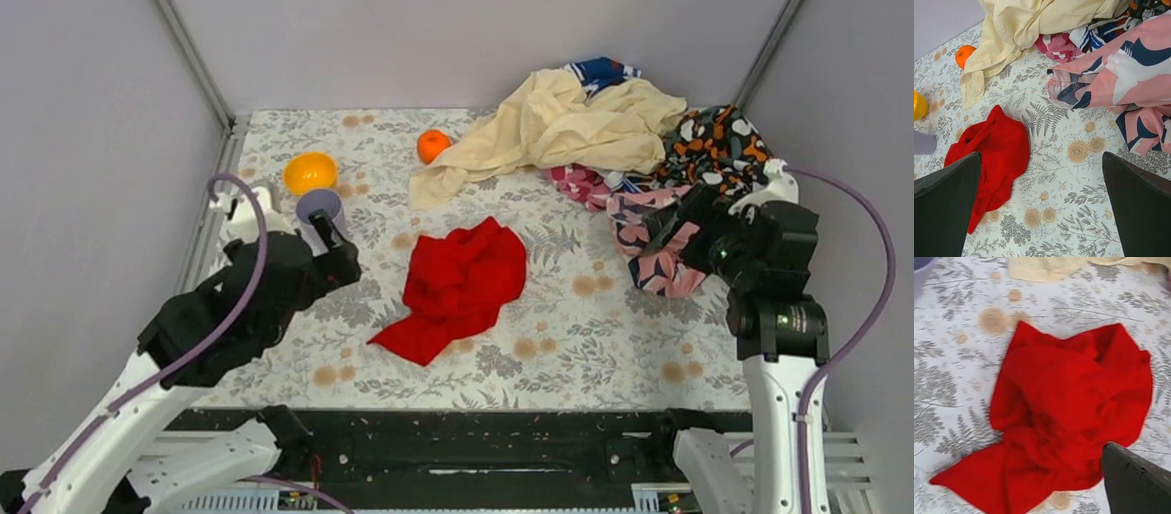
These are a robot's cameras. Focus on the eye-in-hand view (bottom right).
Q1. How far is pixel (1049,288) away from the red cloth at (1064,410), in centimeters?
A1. 22.0

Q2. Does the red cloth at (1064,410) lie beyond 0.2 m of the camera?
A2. Yes

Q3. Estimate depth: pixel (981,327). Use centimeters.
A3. 46.9

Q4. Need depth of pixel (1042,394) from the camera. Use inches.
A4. 15.8

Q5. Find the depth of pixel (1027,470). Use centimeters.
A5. 43.0

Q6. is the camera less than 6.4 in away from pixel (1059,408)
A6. No

